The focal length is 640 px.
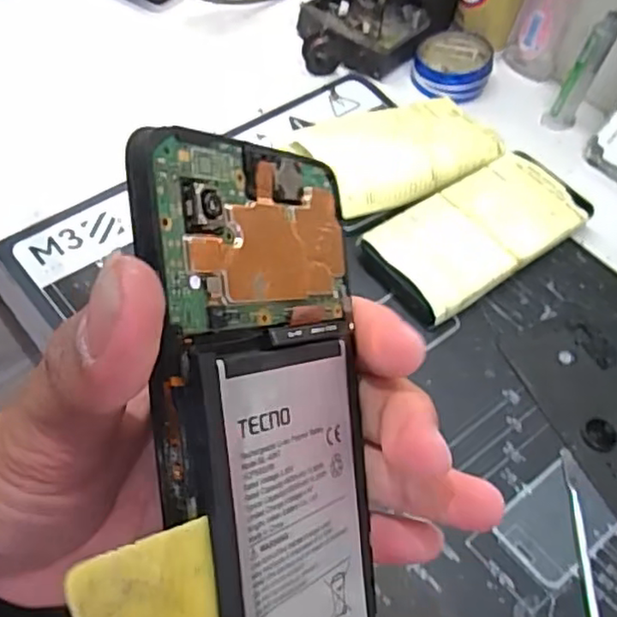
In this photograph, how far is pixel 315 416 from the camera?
163mm

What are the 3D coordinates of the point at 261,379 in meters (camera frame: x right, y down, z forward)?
(-0.011, 0.016, 0.146)

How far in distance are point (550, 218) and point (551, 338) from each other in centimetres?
8.8

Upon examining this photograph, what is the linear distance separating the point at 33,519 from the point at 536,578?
279 millimetres

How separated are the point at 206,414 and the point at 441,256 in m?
0.316

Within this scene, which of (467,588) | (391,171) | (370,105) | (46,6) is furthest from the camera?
(46,6)

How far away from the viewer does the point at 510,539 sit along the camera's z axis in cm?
34.7

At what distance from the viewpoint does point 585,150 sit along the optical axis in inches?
21.18

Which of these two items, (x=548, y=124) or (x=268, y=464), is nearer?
(x=268, y=464)

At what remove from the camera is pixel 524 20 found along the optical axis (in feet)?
1.896

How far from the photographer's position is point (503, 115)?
575 millimetres

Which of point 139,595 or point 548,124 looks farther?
point 548,124

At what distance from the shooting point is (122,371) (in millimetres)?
117

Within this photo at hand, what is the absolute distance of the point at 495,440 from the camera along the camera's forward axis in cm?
38.2

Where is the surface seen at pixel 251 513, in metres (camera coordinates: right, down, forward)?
(-0.013, 0.046, 0.139)

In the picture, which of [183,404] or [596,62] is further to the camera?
[596,62]

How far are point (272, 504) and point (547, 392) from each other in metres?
0.301

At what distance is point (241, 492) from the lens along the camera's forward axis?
13.7 centimetres

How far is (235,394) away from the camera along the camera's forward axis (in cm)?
13.7

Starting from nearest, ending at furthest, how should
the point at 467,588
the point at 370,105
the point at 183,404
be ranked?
the point at 183,404, the point at 467,588, the point at 370,105

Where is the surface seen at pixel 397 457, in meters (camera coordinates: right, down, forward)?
(0.023, 0.039, 0.166)

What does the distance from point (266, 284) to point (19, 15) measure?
586mm

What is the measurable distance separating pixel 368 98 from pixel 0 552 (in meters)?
0.476
